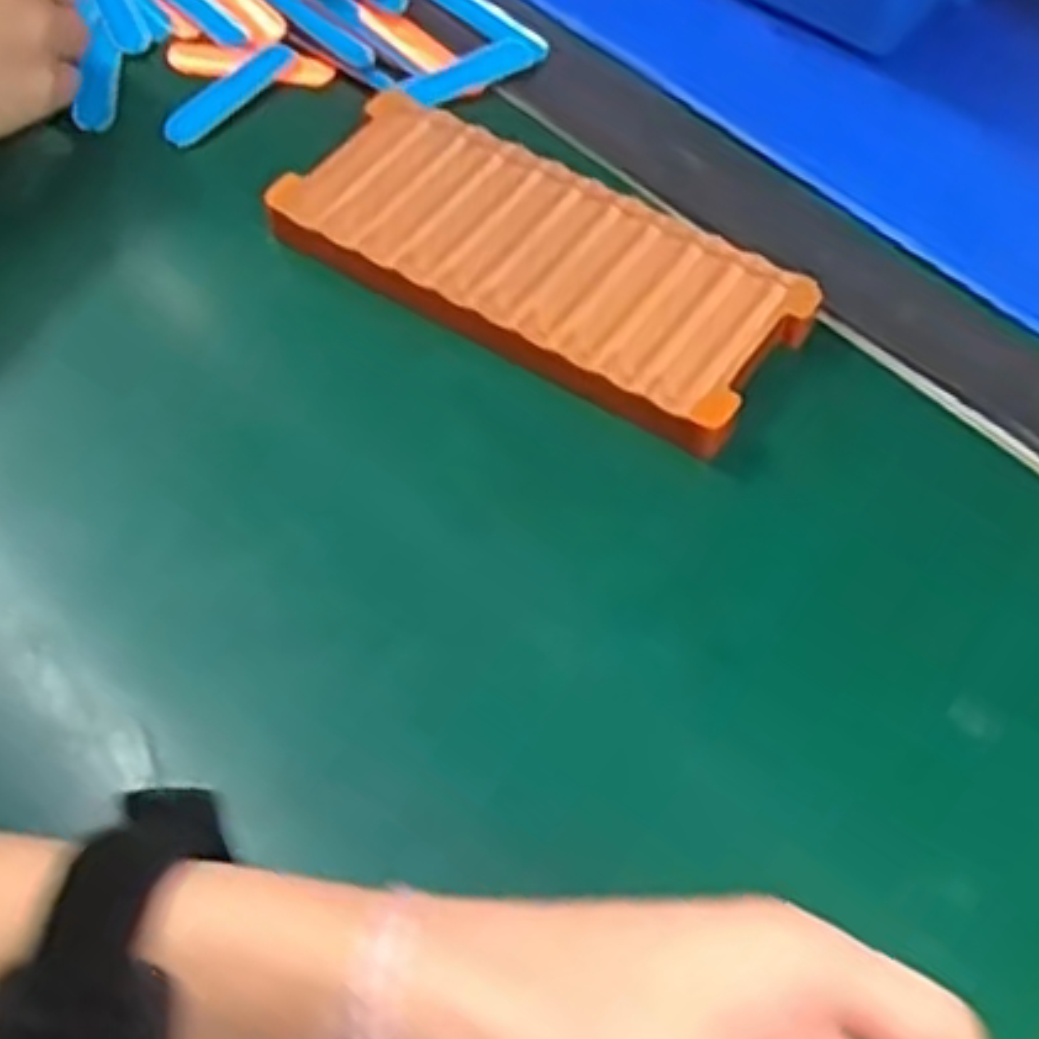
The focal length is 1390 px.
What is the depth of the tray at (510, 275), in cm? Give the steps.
Opposite edges: (278, 178), (739, 414)
Actual size ~ 17.4 cm
Apparent size = sqrt((739 - 278)**2 + (414 - 178)**2) = 518 px
Depth = focal length * actual size / apparent size = 1390 * 17.4 / 518 = 46.7 cm
